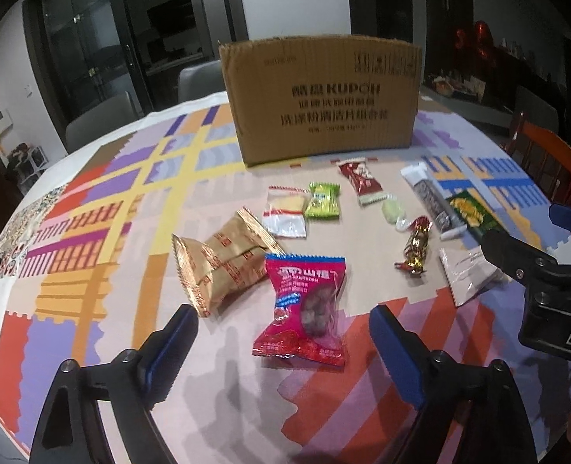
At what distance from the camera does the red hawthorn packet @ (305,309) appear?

15.0 cm

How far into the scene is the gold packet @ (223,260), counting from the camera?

17.4 cm

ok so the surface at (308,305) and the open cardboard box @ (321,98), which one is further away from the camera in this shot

The open cardboard box @ (321,98)

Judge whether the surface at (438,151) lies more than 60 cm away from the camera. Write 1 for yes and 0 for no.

0

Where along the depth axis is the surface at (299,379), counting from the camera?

14.5 cm

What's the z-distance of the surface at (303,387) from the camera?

14.1 cm

